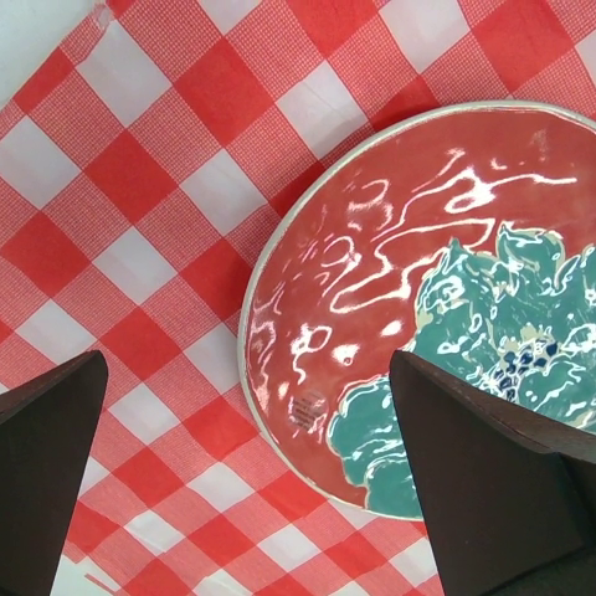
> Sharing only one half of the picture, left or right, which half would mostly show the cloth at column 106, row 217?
Left.
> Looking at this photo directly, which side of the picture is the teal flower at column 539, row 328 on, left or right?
Right.
